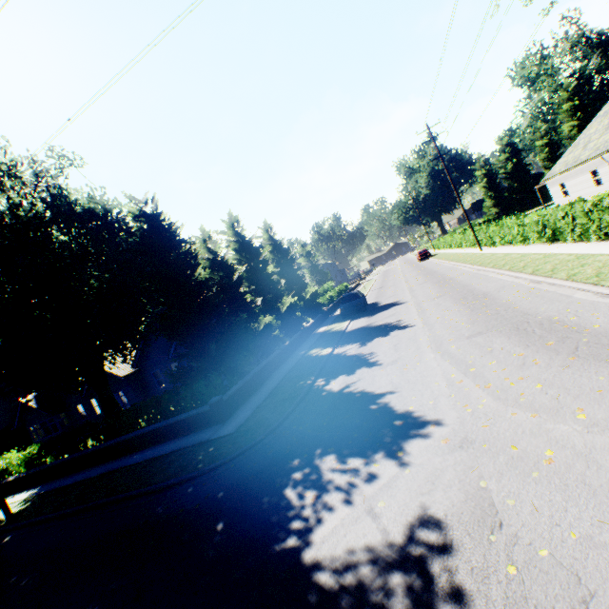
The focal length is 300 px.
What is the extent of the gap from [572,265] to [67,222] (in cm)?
1991

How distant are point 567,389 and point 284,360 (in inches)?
555

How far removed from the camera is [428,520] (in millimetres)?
3781

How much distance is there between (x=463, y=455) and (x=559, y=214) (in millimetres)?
15274

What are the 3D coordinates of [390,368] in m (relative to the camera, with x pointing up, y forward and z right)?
(-1.98, 9.38, 2.65)

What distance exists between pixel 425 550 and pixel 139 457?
11.9 m

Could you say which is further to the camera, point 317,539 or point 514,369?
point 514,369

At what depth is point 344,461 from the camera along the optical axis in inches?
226

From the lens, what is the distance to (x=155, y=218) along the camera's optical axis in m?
14.4

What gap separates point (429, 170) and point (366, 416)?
7510cm

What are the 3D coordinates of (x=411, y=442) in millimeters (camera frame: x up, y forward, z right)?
(-2450, 5426, 1908)

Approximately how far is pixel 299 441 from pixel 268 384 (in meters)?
6.69

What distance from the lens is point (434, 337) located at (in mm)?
10375

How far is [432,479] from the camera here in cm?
439

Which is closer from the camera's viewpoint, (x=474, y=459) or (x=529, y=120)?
(x=474, y=459)

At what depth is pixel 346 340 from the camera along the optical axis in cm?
1627

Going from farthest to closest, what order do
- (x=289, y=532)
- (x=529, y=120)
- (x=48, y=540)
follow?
1. (x=529, y=120)
2. (x=48, y=540)
3. (x=289, y=532)

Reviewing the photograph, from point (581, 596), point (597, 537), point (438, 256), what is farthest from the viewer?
point (438, 256)

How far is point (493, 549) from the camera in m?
3.14

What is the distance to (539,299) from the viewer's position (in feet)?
31.2

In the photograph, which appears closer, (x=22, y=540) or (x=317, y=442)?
(x=317, y=442)

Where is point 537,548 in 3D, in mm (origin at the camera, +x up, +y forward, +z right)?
(-2387, 2979, 2276)

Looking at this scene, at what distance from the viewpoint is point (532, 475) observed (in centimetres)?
375
